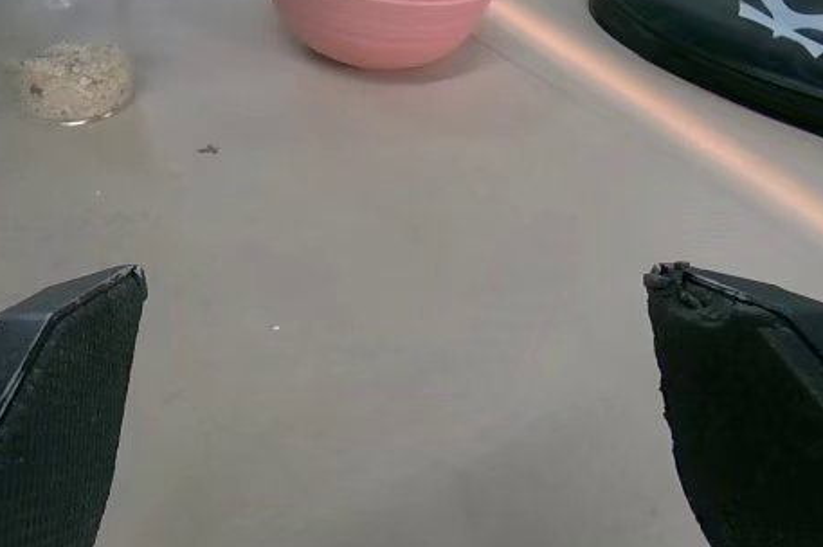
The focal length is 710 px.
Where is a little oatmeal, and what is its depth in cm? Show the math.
Position in the image: (74, 83)
Edges: (15, 82), (132, 82)
Size in the image = 132 − 15 = 117 px
True size ≈ 5.4 cm
Depth = focal length × true size / size in the image = 710 × 5.4 / 117 = 32.8 cm
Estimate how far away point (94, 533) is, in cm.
8.2
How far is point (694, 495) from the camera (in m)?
0.086
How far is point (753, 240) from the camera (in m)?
0.331
